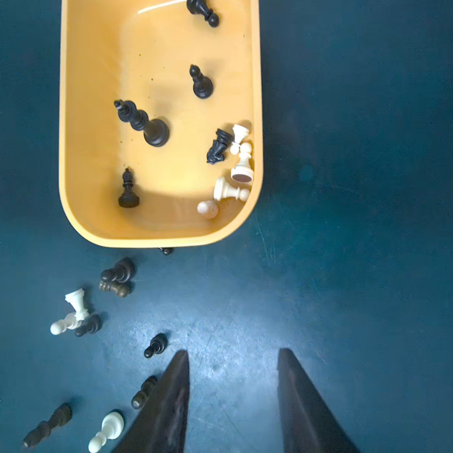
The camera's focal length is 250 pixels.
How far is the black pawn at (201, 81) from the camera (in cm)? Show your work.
Real span ≈ 2.9 cm
Edge pixels: (199, 68), (205, 98)
Span in the image = sqrt((205 - 199)^2 + (98 - 68)^2) = 31 px
Depth = focal length * real span / span in the image = 250 * 2.9 / 31 = 23.4 cm
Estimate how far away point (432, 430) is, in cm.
20.8
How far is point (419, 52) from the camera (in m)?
0.227
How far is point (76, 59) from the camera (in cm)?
22.0
